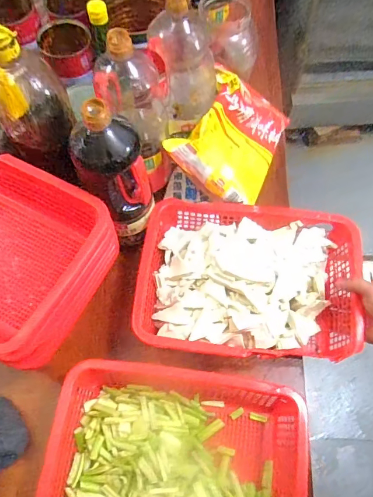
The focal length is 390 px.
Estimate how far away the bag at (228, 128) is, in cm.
73.0
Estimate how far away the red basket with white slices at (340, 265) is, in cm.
65.3
